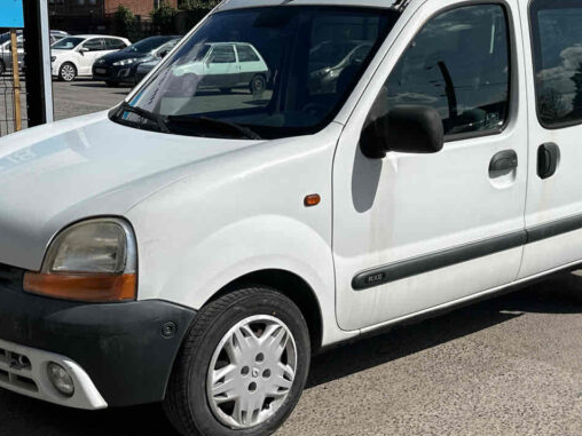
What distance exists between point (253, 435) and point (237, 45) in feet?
6.23

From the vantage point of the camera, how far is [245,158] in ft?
11.7

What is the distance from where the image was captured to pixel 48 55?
784 cm

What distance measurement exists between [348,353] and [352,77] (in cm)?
160

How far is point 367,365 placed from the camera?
465cm

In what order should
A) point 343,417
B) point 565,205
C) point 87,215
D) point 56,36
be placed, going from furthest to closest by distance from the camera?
point 56,36
point 565,205
point 343,417
point 87,215

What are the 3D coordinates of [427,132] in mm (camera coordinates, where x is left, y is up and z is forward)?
(-553, 347, 3684)

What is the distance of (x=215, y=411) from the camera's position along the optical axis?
3.54 metres

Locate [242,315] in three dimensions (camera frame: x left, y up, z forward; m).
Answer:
(0.19, -0.38, 3.52)

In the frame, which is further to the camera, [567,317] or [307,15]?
[567,317]

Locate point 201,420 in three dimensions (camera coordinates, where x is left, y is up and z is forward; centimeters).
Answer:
(34, -78, 349)

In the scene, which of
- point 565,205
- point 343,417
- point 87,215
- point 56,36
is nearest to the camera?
point 87,215

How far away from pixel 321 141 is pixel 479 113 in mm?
993

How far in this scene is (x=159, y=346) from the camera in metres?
3.30

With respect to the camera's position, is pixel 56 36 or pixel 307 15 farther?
pixel 56 36

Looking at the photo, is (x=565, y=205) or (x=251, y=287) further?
(x=565, y=205)

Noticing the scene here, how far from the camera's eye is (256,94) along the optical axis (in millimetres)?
4197

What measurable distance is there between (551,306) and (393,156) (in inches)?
89.4

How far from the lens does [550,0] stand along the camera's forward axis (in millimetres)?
4709

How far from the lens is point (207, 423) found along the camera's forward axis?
3.52m

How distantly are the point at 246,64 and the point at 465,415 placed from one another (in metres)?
1.92

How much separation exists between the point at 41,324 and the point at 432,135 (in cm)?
169

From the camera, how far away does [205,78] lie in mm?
4500
